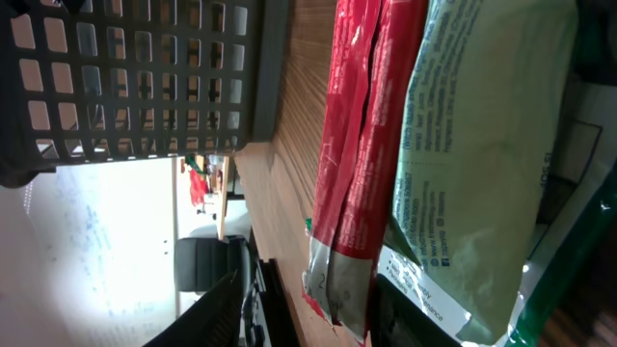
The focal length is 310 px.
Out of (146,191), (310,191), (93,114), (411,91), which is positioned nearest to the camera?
(411,91)

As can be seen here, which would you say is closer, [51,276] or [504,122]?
[504,122]

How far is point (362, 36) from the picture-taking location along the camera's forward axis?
8.1 centimetres

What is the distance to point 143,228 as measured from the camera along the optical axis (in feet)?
8.554

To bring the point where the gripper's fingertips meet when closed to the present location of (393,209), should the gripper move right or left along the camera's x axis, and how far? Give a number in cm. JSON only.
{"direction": "right", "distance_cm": 2.2}

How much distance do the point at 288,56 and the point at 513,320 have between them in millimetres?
305

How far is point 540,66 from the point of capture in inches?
2.82

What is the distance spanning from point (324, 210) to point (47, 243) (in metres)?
3.178

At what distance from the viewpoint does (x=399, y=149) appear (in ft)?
0.238

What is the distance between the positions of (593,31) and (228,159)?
1.850m

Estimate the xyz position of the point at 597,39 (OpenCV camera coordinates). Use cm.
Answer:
(6.6, -3.0, 7.0)

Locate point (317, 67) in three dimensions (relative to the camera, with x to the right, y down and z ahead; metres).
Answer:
(0.010, -0.087, 0.260)

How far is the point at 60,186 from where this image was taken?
228.0cm

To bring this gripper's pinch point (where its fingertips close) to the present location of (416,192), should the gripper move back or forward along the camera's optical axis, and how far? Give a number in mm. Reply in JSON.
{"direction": "back", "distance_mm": 23}

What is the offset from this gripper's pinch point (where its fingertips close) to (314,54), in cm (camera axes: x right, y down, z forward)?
(0.8, -13.5, 17.0)

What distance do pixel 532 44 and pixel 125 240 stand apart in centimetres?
305.9

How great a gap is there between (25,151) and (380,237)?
358mm

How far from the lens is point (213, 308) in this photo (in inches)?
2.71

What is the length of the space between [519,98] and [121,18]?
1.034ft

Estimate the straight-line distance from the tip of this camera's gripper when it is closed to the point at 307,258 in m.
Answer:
0.190

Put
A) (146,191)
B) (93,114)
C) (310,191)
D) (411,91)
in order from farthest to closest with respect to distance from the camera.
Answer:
(146,191) → (93,114) → (310,191) → (411,91)

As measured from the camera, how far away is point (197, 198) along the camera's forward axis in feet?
7.331

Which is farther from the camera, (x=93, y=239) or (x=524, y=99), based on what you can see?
(x=93, y=239)

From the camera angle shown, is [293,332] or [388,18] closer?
[388,18]

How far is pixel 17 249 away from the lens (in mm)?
2410

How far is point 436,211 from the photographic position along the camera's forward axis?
0.073 m

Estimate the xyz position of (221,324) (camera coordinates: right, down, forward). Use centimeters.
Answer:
(-2.0, 3.5, 7.3)
